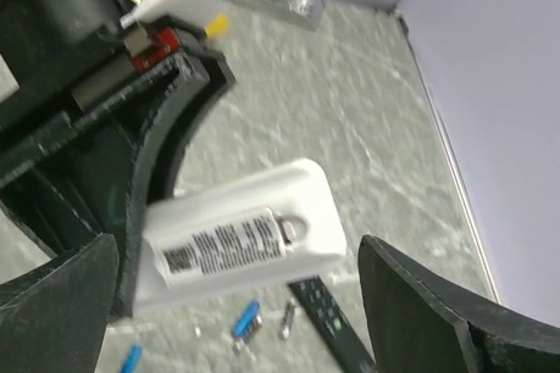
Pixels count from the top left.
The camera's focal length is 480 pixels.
**Once the picture is rotated 180 degrees, which would have the larger top-origin y pixel value, the blue battery seen at x=129, y=365 or the black remote?**
the black remote

**Calling sorted(objects, key=lambda o: o.y) on pixel coordinates with y pointing down, which is last, the black remote or the blue battery seen at x=129, y=365?**
the blue battery

**With the picture turned half a revolution, where would the black remote lie relative to the gripper, right or left?**
left

**To measure how far the black remote is from the gripper, holding the tape's zero end at the gripper, which way would the tape run as seen from the camera, left or right?**
right

